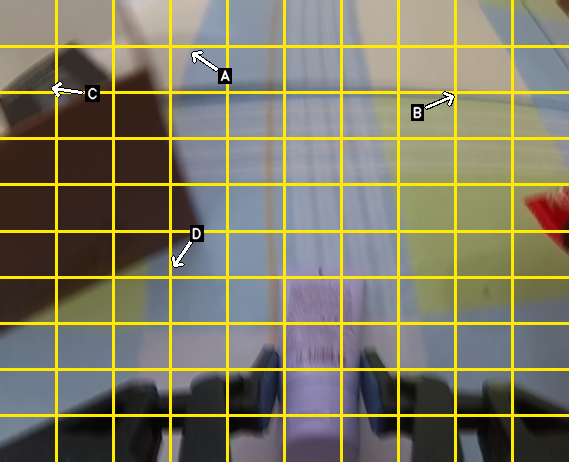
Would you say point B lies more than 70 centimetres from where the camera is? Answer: No
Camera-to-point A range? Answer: 31.4 centimetres
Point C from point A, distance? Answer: 12.4 centimetres
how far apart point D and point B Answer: 23.8 centimetres
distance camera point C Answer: 23.8 centimetres
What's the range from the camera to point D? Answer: 21.9 centimetres
